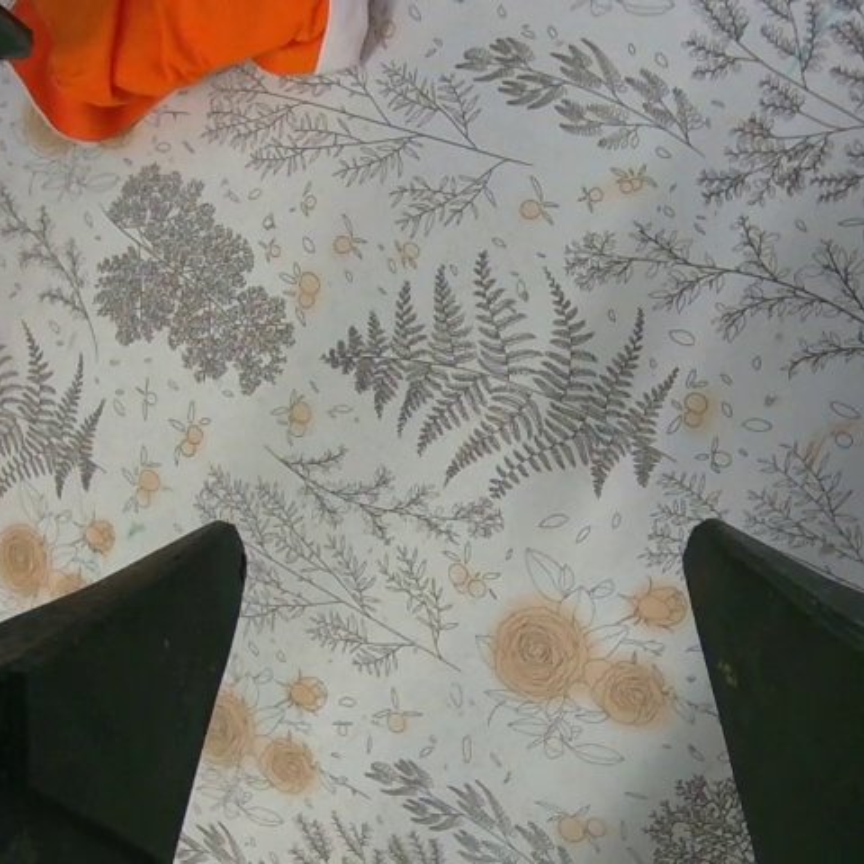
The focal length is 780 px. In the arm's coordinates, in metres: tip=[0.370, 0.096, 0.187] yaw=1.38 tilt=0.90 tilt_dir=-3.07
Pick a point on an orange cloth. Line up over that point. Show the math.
Orange cloth: at (119, 49)
Spot straight below the gripper: (605, 475)
Gap right in the picture ≈ -0.214 m
Gap up in the picture ≈ 0.195 m
Picture right, in the arm's axes = (cos(yaw), sin(yaw)) = (cos(1.38), sin(1.38)) = (0.190, 0.982)
Picture up, in the arm's axes = (-sin(yaw), cos(yaw)) = (-0.982, 0.190)
Move = gap right * picture right + gap up * picture up = -0.214 * (0.190, 0.982) + 0.195 * (-0.982, 0.190) = (-0.232, -0.173) m
Target = tip + move = (0.370, 0.096) + (-0.232, -0.173) = (0.138, -0.077) m
Length of the move = sqrt((-0.232)^2 + (-0.173)^2) = 0.289 m
Lined up before the move (within 0.02 m)? 0.289 >= 0.02, so no
